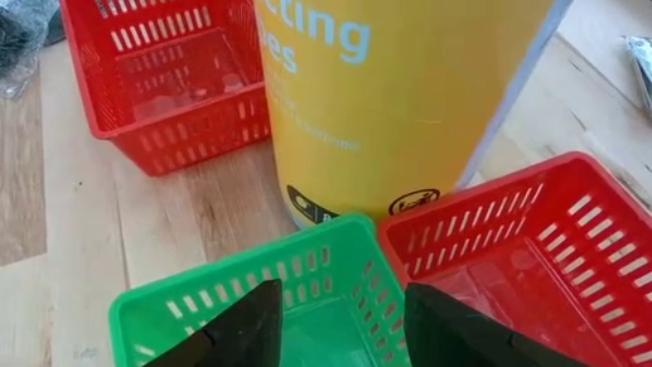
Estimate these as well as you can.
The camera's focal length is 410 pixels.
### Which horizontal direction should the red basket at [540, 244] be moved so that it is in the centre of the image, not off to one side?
left

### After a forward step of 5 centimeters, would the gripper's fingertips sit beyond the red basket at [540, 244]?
no

